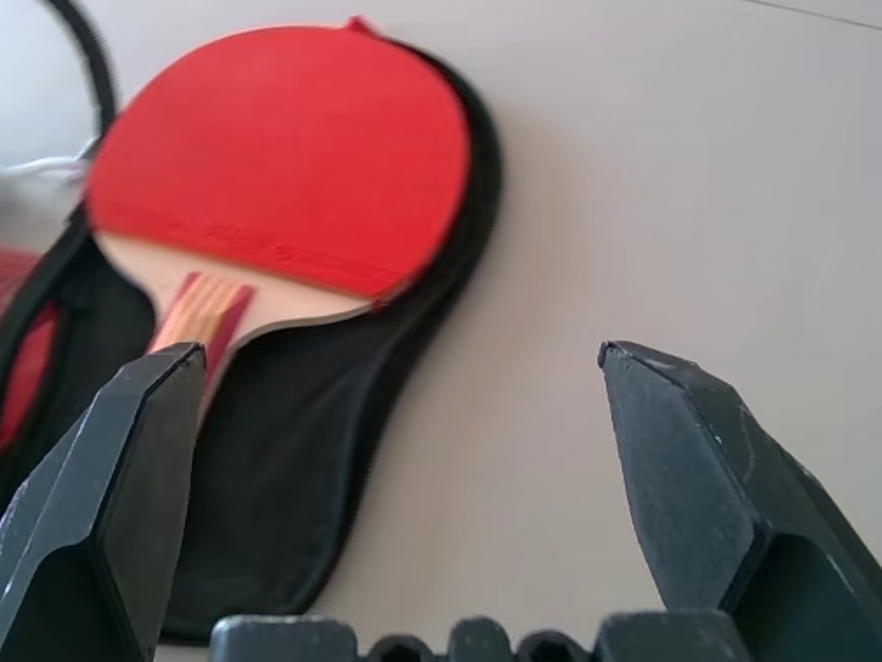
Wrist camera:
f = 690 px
For the ping-pong paddle, the width is 16.2 cm.
From the lens, the ping-pong paddle is about 28.1 cm away.
